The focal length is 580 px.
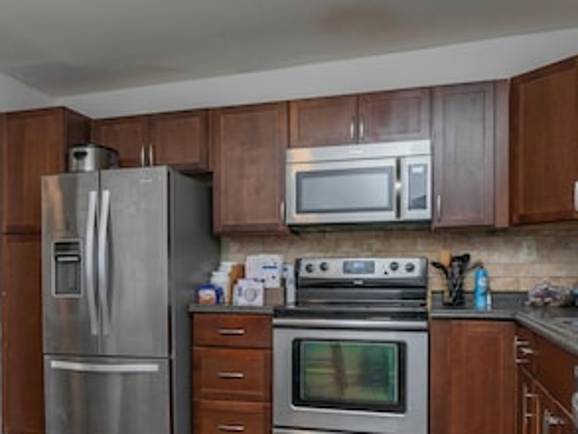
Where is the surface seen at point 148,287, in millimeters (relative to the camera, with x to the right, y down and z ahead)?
(-753, 377, 3012)

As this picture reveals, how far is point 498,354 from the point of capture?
2880 mm

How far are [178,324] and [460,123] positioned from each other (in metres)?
1.85

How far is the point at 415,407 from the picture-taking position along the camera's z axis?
9.54 ft

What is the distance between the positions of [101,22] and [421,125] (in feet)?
5.87

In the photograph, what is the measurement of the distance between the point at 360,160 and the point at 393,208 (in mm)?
321

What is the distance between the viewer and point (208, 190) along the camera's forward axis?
3.60m

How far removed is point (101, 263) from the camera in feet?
9.93

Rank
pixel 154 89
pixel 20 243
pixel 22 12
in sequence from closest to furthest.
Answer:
pixel 22 12 → pixel 20 243 → pixel 154 89

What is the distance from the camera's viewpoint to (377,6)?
3.12 m

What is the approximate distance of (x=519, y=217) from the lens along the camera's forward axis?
10.5ft

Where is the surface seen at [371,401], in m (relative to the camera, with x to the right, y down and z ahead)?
(0.41, 0.95, 2.95)

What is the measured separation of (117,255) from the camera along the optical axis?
9.99ft

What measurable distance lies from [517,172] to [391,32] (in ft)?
3.35

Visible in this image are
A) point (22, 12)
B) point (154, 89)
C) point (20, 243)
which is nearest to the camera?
point (22, 12)

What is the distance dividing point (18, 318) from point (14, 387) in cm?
43

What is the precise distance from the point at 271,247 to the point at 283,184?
20.3 inches

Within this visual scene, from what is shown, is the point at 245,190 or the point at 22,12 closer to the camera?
the point at 22,12

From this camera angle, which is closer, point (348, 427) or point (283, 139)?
point (348, 427)

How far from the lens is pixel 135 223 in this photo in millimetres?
3050

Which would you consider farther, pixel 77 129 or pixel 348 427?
pixel 77 129

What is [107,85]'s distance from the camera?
4.07 m

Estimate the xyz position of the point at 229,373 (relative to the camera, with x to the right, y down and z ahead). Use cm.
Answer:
(-33, 87, 313)
